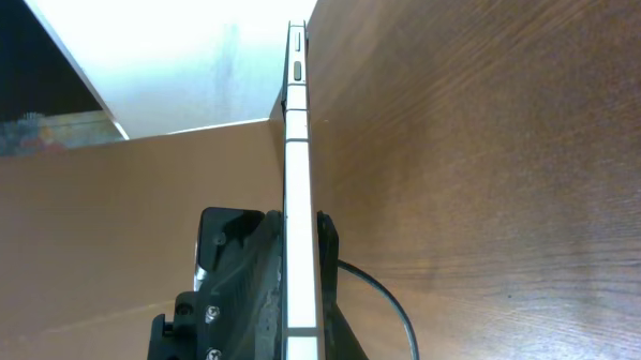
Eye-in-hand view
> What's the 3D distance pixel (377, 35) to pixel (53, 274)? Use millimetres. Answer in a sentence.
The 3D distance between pixel (377, 35) and pixel (53, 274) comes to 808 mm.
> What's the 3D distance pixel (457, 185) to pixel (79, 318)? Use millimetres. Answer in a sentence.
The 3D distance between pixel (457, 185) and pixel (79, 318) comes to 805 mm.
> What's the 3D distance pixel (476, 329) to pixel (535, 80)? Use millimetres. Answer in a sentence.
The 3D distance between pixel (476, 329) and pixel (535, 80) comes to 220 mm.
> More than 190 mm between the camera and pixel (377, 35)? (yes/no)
Yes.
